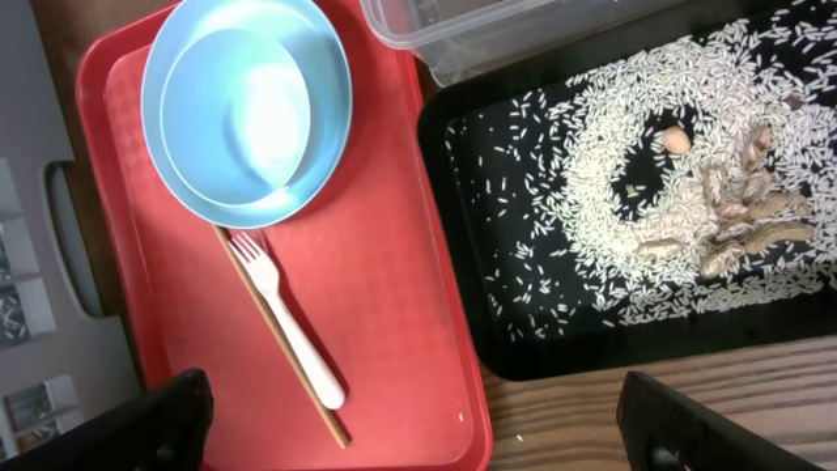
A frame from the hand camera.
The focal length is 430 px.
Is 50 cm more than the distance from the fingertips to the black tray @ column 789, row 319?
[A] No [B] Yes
[B] Yes
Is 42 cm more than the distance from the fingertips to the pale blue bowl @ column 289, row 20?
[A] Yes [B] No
[A] Yes
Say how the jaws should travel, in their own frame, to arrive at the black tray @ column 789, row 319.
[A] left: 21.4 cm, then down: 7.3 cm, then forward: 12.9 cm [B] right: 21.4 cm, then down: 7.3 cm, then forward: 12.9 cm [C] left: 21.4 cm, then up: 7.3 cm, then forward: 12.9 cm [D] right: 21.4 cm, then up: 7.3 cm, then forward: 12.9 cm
[B] right: 21.4 cm, then down: 7.3 cm, then forward: 12.9 cm
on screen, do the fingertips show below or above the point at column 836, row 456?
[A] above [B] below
[A] above
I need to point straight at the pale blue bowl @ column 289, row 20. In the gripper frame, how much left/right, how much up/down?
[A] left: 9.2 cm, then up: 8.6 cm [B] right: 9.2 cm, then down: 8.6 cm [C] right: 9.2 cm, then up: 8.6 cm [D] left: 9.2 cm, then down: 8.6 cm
[A] left: 9.2 cm, then up: 8.6 cm
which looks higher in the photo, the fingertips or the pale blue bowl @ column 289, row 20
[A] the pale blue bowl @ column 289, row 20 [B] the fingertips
[A] the pale blue bowl @ column 289, row 20
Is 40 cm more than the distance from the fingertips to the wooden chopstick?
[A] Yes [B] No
[A] Yes
